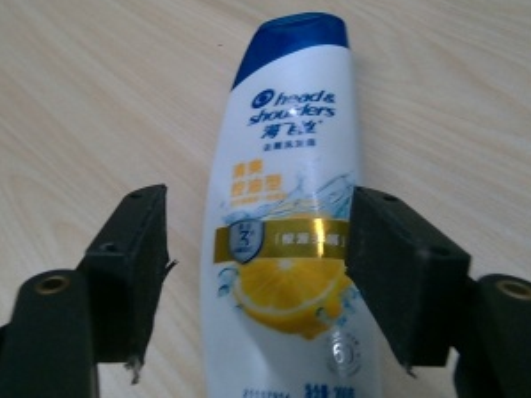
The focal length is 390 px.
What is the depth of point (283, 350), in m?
0.11
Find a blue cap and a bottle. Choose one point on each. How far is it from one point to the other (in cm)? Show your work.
Blue cap: at (292, 32), depth ≈ 16.6 cm
Bottle: at (290, 329), depth ≈ 11.6 cm
Offset in the image plane ≈ 11.0 cm
Depth offset = 16.6 − 11.6 = 5.0 cm
Straight-line distance = √(offset in the image plane² + depth offset²) = √(11.0² + 5.0²) = 12.1 cm
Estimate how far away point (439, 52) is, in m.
0.19
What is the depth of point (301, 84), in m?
0.15
